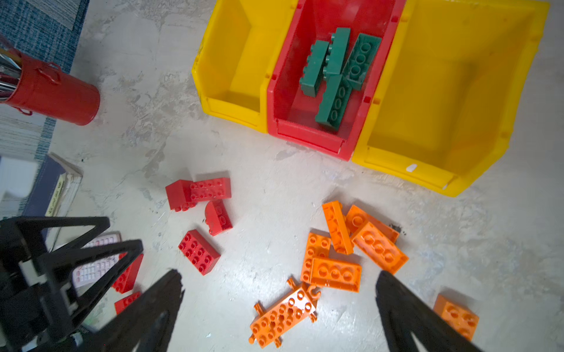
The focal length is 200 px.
Looking at this photo, which direction (right or left) should the gripper shift to avoid the orange legos located at (334, 271)? Answer in JSON.

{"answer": "left"}

Pick the one closer to the gripper's fingertips: the green legos located at (332, 69) or the red container located at (305, 134)? Answer in JSON.

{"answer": "red container"}

The orange legos located at (334, 271) won't move. To reach it, does the green legos located at (332, 69) go up or down in the image? Answer in JSON.

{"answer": "down"}

